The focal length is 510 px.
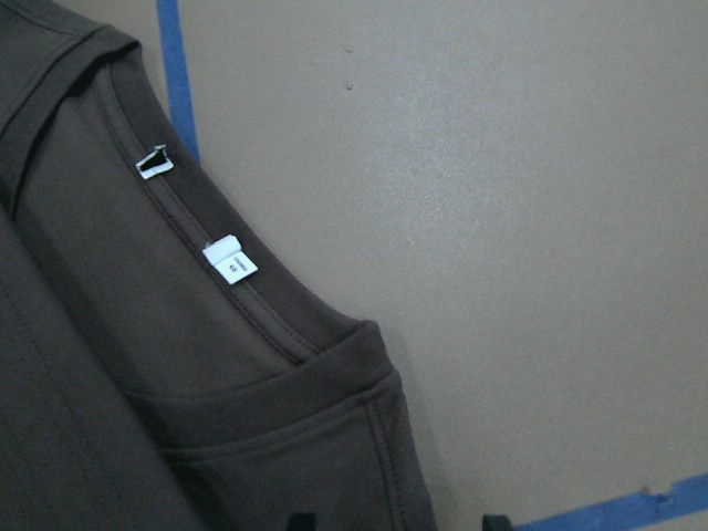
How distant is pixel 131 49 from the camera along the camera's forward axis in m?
0.236

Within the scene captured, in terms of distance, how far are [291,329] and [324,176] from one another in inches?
2.58

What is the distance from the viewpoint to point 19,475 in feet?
0.551

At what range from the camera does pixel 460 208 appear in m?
0.204

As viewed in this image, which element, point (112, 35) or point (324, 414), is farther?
point (112, 35)

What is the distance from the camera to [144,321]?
0.616ft

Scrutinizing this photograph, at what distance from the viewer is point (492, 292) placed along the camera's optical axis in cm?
19.1

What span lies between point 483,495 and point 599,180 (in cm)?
13.1

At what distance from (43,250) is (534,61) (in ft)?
0.733

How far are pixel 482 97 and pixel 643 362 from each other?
0.125m

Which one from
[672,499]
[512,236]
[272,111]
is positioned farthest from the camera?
[272,111]

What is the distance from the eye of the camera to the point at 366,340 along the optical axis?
182 millimetres

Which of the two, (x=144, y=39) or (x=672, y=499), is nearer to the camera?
(x=672, y=499)

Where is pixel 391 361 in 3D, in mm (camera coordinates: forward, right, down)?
(182, 13, 35)

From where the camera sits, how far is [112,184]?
210 mm

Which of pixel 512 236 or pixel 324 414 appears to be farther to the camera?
pixel 512 236

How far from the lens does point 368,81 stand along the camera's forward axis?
22.9 cm

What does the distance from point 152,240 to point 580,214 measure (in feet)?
0.555

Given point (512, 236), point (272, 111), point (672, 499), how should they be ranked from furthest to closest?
point (272, 111) > point (512, 236) > point (672, 499)

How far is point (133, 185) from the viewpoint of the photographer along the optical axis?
21.0 centimetres

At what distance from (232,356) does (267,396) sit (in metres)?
0.019

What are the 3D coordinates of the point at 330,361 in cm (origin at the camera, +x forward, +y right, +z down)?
(18.0, -0.9, 3.4)

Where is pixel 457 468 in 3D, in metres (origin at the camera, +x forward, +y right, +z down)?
(0.168, 0.034, 0.067)
